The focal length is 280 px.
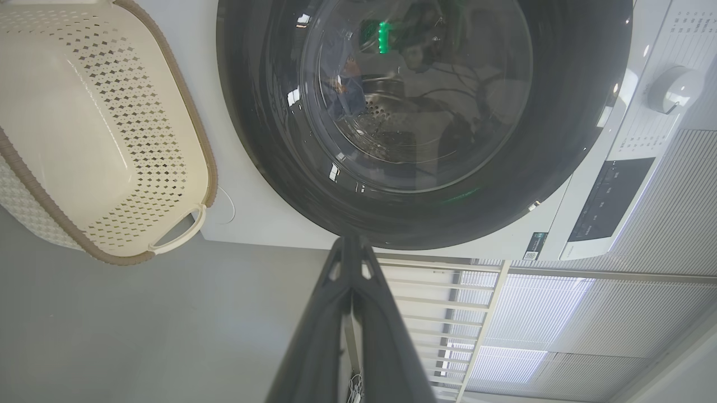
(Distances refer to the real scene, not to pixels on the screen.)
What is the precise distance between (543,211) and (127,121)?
25.09 inches

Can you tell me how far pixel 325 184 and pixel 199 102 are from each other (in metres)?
0.22

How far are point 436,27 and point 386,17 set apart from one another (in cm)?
6.2

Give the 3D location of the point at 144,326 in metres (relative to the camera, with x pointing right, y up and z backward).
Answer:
(-0.366, -0.228, -0.446)

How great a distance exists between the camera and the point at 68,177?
0.34 metres

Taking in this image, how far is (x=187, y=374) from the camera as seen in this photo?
53.6 cm

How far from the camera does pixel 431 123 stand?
1.241ft

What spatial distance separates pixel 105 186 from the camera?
0.40m

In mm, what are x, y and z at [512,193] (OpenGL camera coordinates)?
(204, 0, -357)

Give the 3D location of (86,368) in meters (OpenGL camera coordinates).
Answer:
(-0.383, -0.247, -0.350)

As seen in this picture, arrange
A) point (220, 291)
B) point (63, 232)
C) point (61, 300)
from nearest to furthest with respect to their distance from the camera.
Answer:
point (63, 232) < point (61, 300) < point (220, 291)

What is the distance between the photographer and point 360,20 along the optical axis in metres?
0.33

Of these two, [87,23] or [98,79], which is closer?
[87,23]

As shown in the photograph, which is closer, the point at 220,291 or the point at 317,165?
the point at 317,165

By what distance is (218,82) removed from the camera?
0.37 metres

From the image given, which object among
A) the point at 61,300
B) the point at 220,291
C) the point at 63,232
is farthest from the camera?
the point at 220,291

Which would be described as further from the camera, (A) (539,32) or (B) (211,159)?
(B) (211,159)

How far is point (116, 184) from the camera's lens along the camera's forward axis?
412 millimetres

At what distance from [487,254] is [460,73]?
0.30 metres

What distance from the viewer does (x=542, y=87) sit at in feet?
1.02

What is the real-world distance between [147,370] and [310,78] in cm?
56.0

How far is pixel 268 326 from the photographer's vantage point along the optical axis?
875 mm

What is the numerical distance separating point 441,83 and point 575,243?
329mm
